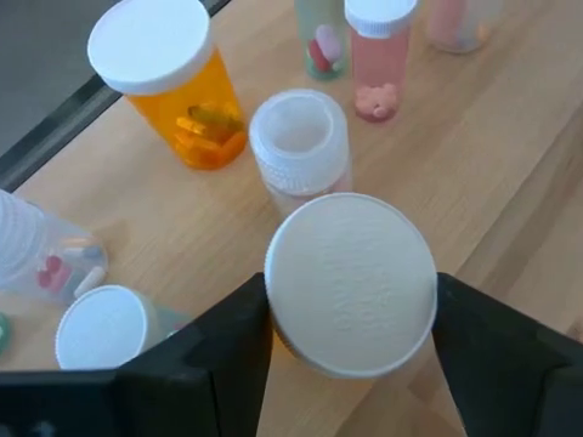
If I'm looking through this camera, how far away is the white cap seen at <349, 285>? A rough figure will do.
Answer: 10 cm
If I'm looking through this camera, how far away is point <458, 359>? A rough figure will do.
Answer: 8 cm
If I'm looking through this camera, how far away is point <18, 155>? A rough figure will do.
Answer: 139 cm
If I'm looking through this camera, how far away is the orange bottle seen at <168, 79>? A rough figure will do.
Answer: 14 cm
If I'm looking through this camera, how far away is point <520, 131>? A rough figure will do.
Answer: 18 cm
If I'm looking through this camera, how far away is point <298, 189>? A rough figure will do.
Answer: 13 cm
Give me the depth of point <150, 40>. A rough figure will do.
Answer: 14 cm
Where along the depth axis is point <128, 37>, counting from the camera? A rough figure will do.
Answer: 14 cm
